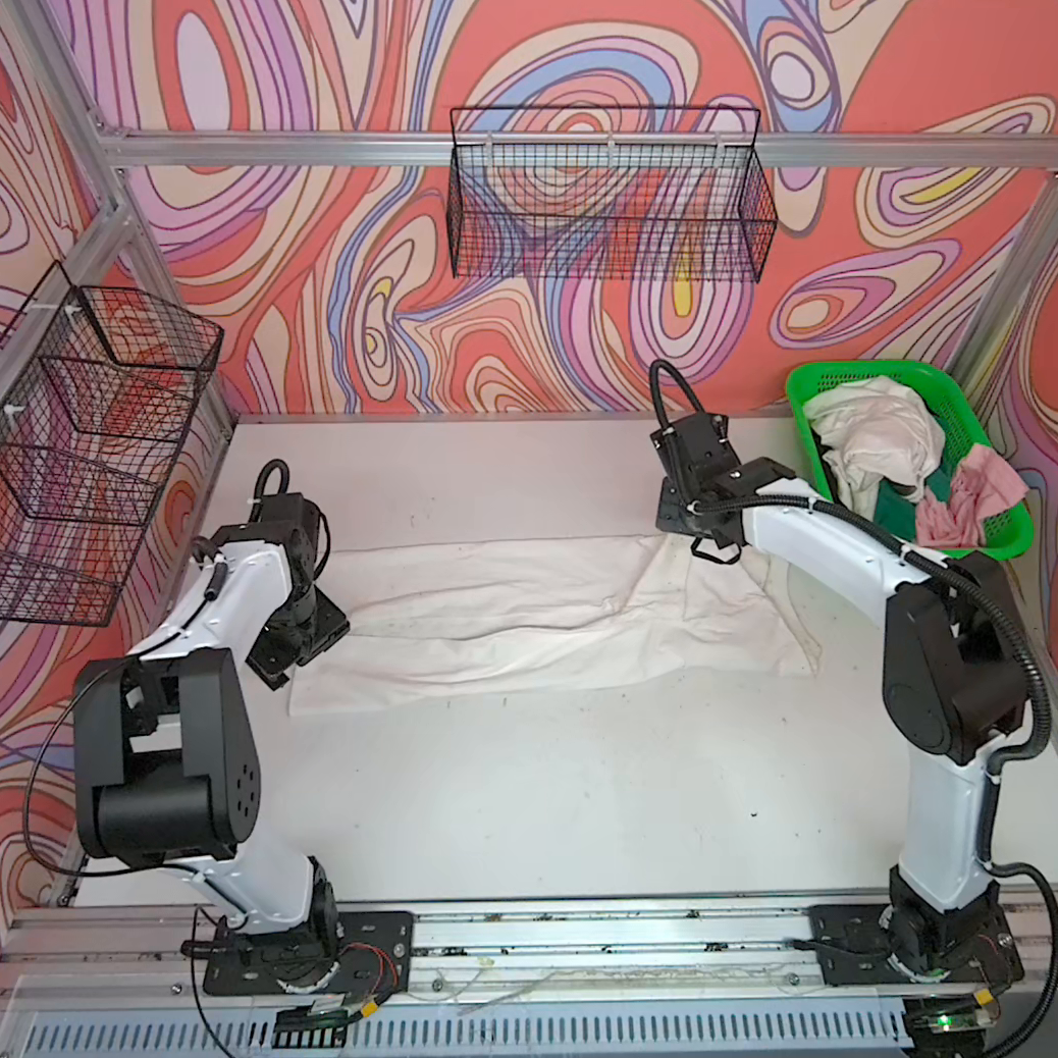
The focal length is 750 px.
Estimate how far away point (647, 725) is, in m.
0.904
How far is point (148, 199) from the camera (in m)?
0.983
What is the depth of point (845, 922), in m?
0.760
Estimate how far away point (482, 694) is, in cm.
92.6
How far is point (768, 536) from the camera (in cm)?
67.5
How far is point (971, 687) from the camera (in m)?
0.531
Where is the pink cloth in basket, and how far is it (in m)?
(983, 484), 1.038 m
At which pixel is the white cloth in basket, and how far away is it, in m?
(867, 431), 1.064 m
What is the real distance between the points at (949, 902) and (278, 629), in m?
0.661
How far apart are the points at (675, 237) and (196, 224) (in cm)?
65.6
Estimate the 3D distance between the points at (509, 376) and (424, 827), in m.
0.694
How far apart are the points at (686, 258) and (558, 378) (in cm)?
29.2
